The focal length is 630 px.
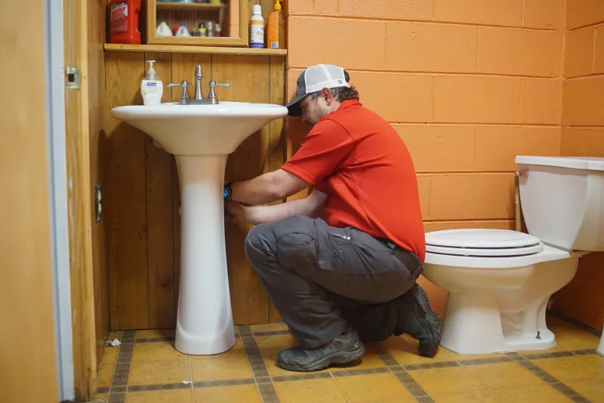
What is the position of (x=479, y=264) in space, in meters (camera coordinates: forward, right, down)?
(2.10, 0.59, 0.21)

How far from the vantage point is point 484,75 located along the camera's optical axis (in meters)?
2.55

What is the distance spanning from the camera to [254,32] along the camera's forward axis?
7.70ft

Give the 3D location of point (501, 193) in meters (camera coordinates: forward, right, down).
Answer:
(2.62, 0.83, -0.03)

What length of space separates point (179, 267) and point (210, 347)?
391mm

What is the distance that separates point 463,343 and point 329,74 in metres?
1.06

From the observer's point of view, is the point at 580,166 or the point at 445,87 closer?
the point at 580,166

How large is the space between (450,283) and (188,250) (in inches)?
36.0

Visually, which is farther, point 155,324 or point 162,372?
point 155,324

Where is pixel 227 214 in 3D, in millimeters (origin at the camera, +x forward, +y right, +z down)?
(2314, -274, 49)

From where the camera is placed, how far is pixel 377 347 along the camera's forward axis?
2.28 meters

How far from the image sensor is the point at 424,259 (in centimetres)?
215

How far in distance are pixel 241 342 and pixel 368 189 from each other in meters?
0.77

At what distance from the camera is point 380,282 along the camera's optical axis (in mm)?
2010

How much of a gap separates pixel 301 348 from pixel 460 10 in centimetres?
145

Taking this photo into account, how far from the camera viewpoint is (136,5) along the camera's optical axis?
2.26 metres

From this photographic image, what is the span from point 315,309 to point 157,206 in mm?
776

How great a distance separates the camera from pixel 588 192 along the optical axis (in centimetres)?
215

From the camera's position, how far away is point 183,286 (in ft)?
7.25

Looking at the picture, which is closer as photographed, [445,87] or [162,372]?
[162,372]

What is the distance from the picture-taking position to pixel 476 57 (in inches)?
99.7
